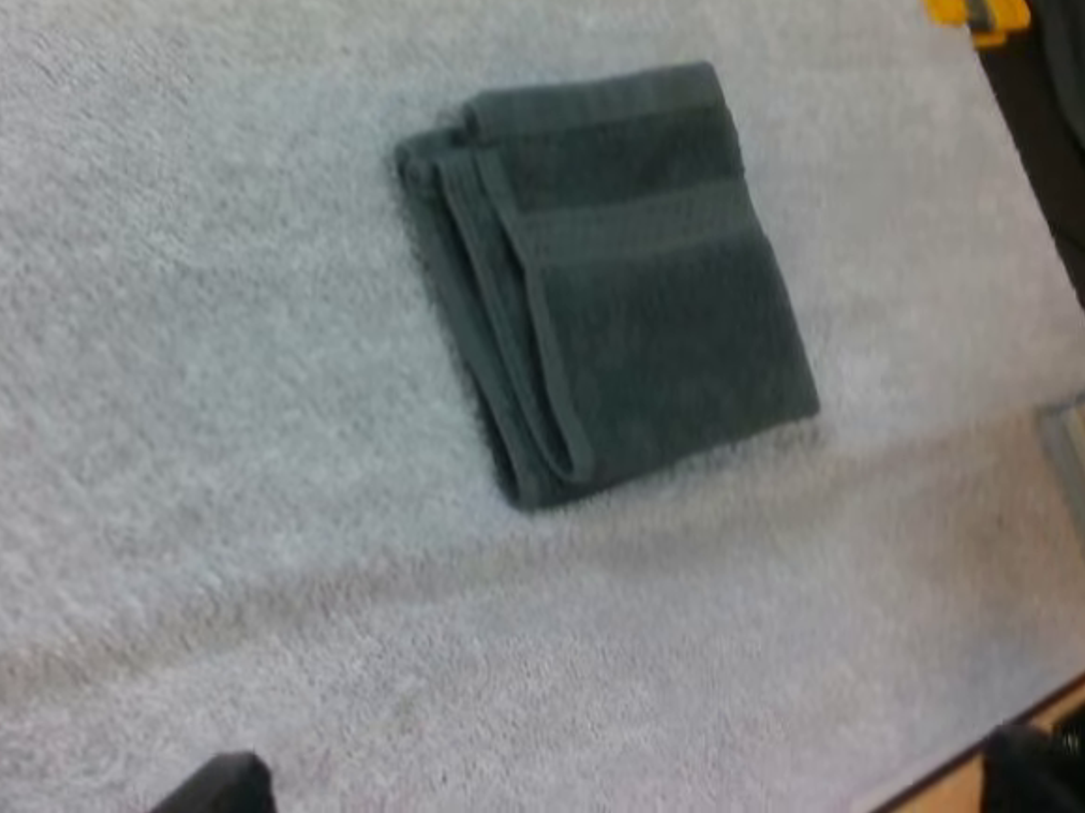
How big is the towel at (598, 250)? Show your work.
Actual size ≈ 12.6 cm
Edges: (545, 89), (669, 460)
Size in the image = √((669 − 545)² + (460 − 89)²) = 391 px
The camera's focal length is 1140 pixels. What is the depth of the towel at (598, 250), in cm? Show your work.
Depth = focal length × actual size ÷ size in the image = 1140 × 12.6 ÷ 391 = 36.7 cm
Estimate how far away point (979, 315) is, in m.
0.49
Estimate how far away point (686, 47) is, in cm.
42.0
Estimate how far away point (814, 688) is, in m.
0.38
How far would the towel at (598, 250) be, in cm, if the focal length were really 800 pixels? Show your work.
Depth = focal length × actual size ÷ size in the image = 800 × 12.6 ÷ 391 = 25.8 cm
